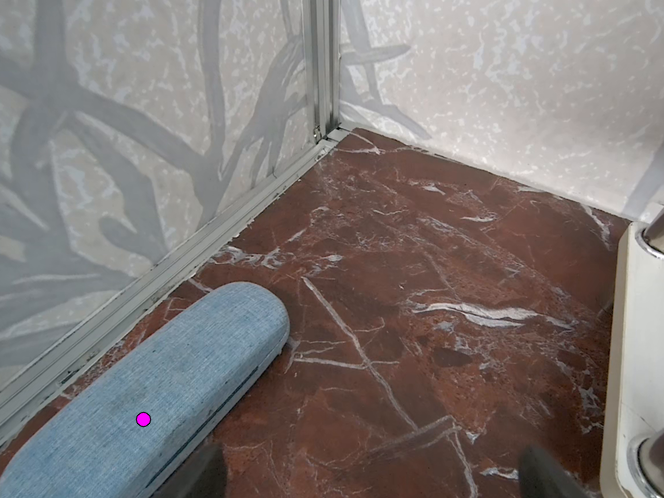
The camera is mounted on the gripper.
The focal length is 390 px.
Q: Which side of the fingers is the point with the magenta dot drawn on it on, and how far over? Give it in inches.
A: 4.6 inches to the left
